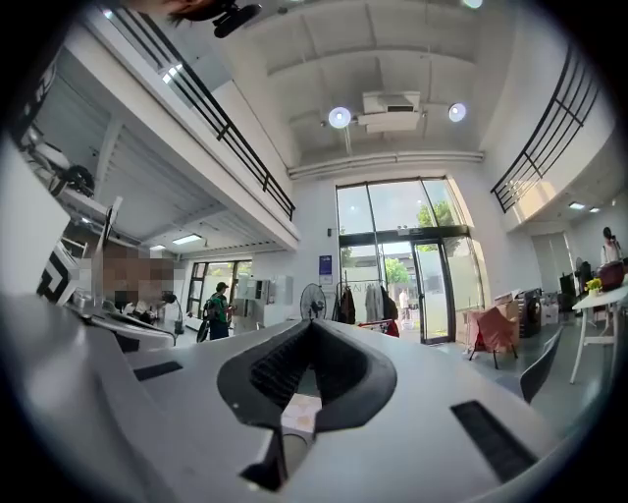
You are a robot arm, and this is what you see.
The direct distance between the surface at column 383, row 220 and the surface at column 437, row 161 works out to 2.68 metres.
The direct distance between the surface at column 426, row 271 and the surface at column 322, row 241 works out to 2.69 metres.
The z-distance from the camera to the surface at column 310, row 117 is 3.49 metres.
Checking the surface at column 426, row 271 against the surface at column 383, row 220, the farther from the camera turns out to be the surface at column 383, row 220.
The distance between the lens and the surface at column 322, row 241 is 3.72 metres.
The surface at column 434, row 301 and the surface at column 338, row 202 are 3.61 metres apart.
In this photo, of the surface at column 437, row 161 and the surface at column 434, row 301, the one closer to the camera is the surface at column 434, row 301.
